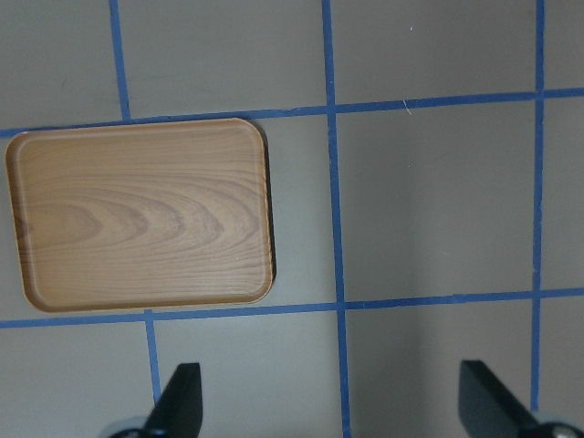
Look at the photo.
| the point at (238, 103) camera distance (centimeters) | 49.2 |
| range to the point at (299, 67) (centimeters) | 48.5 |
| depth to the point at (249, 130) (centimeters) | 49.5 |
